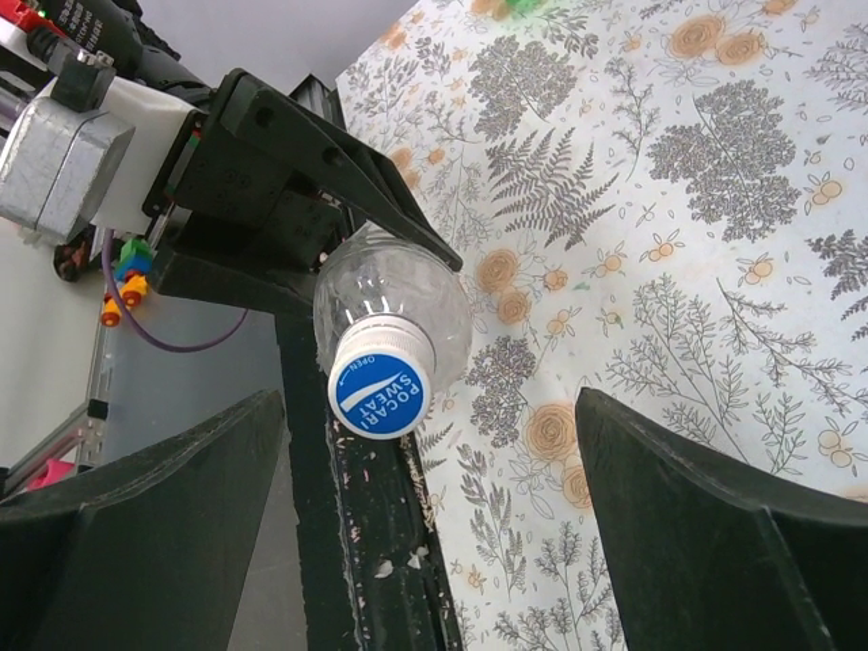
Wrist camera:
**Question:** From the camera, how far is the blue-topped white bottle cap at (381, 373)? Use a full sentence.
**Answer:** The blue-topped white bottle cap at (381, 373) sits 14.5 centimetres from the camera.

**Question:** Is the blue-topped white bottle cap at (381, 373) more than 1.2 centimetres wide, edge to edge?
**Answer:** yes

